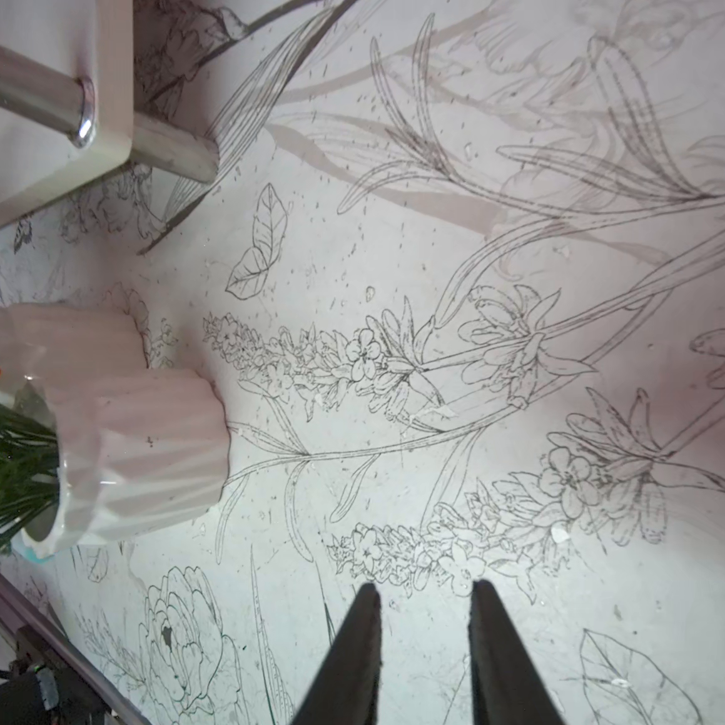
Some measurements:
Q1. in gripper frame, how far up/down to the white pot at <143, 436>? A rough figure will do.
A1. 0.04 meters down

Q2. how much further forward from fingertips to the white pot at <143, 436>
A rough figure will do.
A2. 0.12 meters

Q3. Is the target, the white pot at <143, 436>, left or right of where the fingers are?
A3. Left

